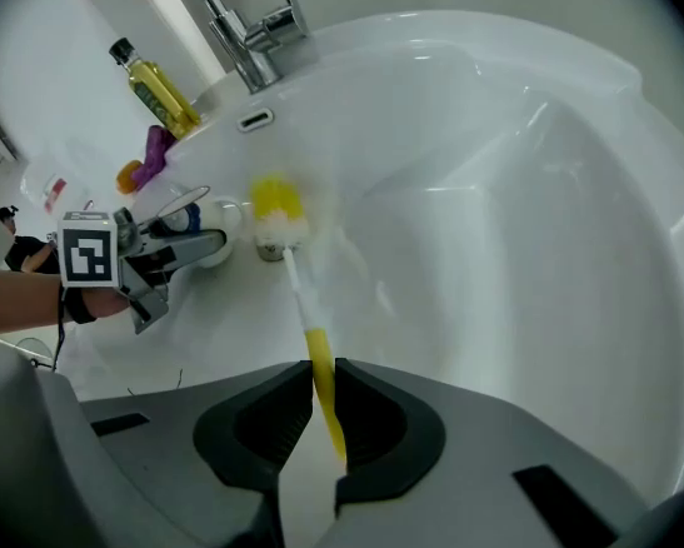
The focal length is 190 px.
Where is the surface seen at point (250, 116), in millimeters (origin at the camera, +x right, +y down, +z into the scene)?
(-107, -187, 169)

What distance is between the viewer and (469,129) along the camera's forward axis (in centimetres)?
13.1

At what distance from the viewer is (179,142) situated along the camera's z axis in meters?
0.222

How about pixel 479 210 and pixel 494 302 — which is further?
pixel 479 210

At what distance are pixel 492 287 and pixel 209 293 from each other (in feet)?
1.107

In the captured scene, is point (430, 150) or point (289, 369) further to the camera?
point (430, 150)

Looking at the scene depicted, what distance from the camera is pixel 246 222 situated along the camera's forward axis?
0.249 meters

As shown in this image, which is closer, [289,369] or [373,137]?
[289,369]

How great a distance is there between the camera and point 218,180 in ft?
0.806

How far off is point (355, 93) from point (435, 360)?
0.252m

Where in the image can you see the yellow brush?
(301, 300)

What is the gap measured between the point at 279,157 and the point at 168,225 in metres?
0.158

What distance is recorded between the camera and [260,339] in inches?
7.78

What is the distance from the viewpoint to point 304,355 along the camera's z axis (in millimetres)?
180

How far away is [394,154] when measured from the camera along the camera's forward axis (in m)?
0.175

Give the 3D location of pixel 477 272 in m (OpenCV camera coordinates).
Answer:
(0.128, -0.001, 0.160)

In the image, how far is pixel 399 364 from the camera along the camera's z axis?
155 millimetres
